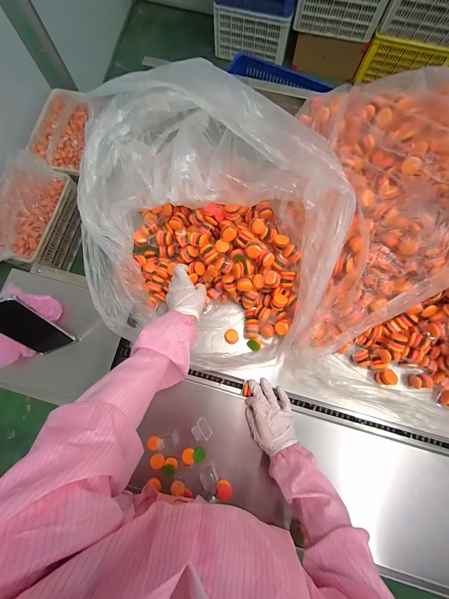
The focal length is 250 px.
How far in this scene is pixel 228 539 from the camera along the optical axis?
9.79 inches

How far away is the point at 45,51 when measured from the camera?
4.504 feet

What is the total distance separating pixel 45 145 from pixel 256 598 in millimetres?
1726

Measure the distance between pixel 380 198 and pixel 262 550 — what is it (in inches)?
22.03

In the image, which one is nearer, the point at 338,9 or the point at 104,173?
the point at 104,173

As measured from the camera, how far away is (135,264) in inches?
20.00

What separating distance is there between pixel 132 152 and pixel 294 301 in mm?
412

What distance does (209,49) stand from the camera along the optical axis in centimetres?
210.6

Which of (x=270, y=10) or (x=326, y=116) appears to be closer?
(x=326, y=116)

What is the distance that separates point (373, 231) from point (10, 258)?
4.721 ft

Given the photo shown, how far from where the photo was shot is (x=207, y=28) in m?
2.027

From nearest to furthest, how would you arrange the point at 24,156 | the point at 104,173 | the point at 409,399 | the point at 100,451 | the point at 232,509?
the point at 100,451 → the point at 232,509 → the point at 104,173 → the point at 409,399 → the point at 24,156

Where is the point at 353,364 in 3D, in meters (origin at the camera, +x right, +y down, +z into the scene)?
(0.282, 0.145, 0.552)

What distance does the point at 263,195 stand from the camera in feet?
1.513

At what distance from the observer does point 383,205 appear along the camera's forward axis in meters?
0.479

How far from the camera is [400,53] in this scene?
1.525m

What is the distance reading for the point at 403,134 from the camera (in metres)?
0.494

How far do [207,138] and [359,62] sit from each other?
182.7cm

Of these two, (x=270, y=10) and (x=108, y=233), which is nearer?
(x=108, y=233)

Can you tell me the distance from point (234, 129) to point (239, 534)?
1.853 feet

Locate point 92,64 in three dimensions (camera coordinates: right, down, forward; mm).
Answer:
(-852, -1497, 1610)

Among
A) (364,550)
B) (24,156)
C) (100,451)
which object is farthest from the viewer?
(24,156)

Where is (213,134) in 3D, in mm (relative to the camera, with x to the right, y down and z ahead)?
(-25, -331, 510)
